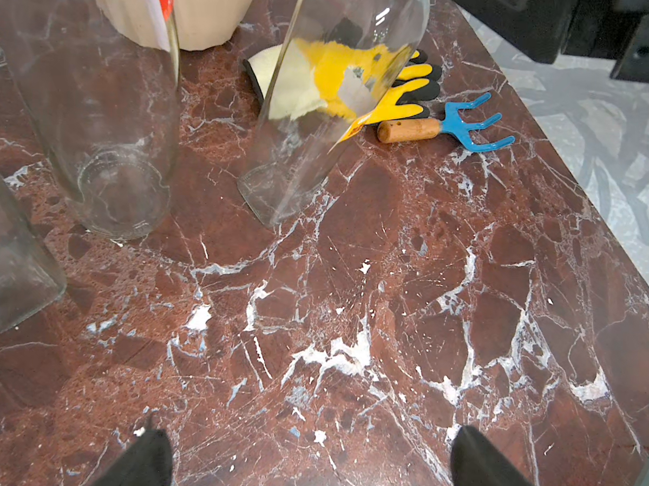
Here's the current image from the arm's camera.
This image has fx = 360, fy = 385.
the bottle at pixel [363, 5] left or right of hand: right
